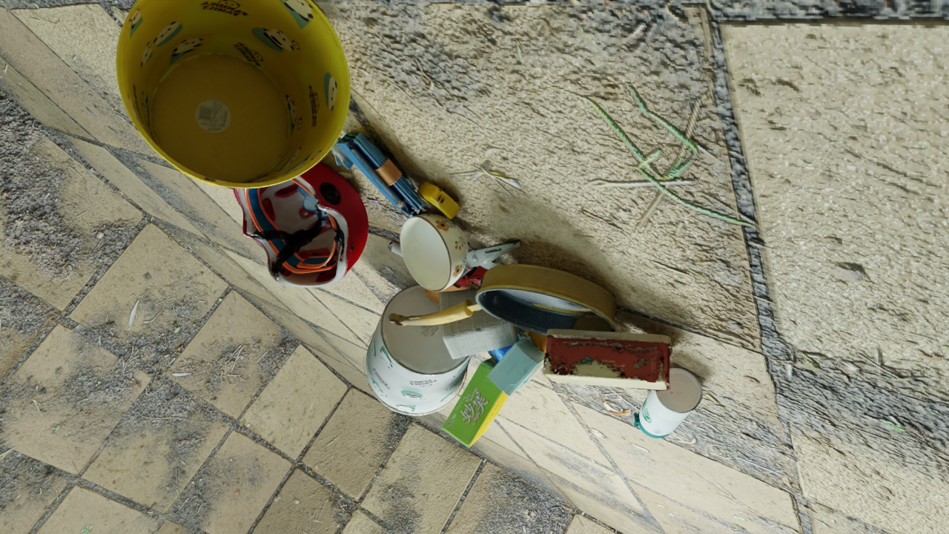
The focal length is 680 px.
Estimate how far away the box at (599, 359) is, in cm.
93.8
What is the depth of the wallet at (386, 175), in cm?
94.7
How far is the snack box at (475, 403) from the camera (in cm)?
139.5
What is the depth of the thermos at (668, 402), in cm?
107.7
